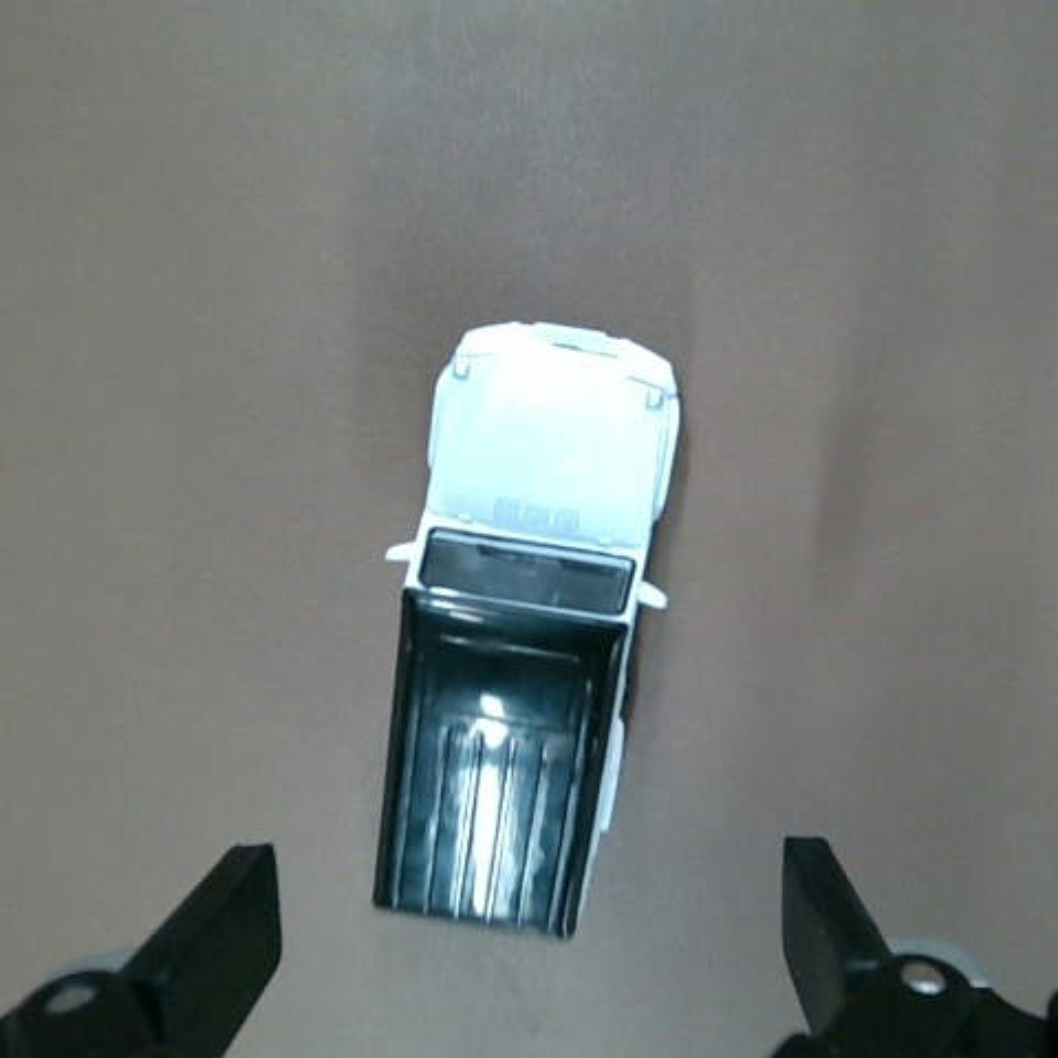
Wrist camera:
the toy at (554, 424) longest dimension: 0.12 meters
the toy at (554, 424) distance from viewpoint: 0.17 meters
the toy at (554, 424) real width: 0.04 meters
